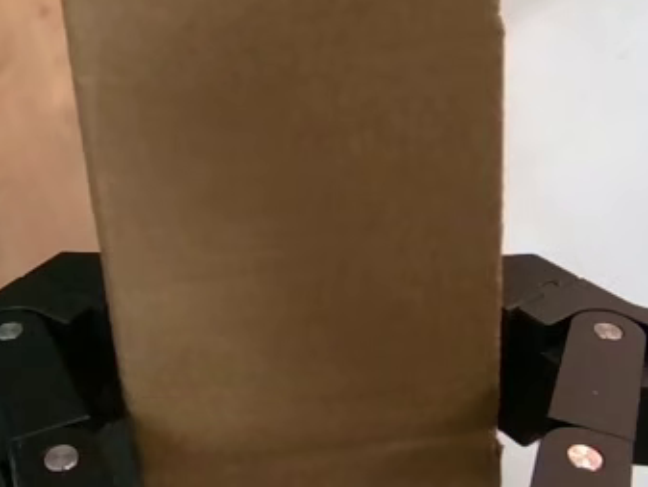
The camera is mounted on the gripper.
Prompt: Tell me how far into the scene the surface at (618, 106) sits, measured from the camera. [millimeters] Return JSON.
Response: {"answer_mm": 537}

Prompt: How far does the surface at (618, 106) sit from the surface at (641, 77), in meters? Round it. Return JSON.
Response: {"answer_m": 0.02}

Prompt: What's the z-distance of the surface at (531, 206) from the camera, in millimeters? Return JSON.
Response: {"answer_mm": 544}

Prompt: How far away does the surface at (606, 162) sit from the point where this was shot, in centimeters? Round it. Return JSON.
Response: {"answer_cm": 54}

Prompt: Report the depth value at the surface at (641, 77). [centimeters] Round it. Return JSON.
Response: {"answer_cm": 53}

